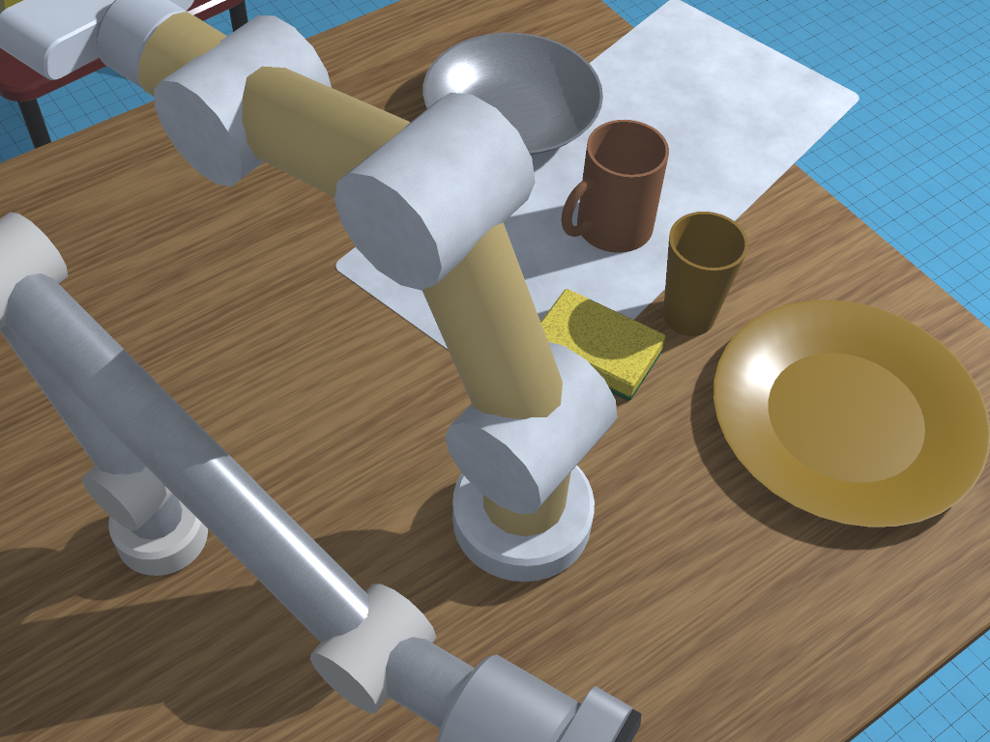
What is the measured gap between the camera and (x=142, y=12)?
862 millimetres

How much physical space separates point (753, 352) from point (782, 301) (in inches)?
3.20

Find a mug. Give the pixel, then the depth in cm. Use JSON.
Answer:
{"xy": [618, 197], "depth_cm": 110.8}

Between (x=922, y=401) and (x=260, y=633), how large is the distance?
600 millimetres

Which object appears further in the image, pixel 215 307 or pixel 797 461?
pixel 215 307

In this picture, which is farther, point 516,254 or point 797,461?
point 516,254

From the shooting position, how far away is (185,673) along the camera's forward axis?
2.972ft

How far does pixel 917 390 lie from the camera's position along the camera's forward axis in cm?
107.7

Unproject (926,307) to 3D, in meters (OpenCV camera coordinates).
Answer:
(0.406, -0.060, 1.142)

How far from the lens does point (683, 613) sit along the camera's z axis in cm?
94.9

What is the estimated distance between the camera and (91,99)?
8.113 feet

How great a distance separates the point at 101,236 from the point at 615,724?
2.345 feet

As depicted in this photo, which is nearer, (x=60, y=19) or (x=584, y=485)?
(x=60, y=19)

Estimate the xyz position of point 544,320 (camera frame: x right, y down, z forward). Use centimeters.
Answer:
(4.4, -4.5, 108.3)

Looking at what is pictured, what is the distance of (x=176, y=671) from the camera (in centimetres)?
90.7

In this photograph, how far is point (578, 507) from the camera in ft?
3.154

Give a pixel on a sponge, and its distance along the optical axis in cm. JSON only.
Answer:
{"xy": [604, 340], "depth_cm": 107.2}

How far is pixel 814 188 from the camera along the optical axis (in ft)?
4.032

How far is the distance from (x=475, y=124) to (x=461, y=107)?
0.054 feet
